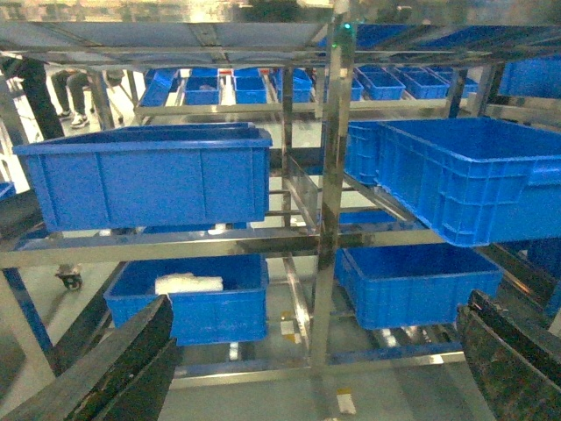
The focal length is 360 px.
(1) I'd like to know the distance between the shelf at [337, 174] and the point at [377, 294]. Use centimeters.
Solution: 47.9
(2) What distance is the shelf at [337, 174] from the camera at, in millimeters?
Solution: 642
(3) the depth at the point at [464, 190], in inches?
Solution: 23.5
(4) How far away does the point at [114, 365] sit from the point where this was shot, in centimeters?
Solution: 7.2
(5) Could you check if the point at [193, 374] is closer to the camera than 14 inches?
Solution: no
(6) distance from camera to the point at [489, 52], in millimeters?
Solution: 901
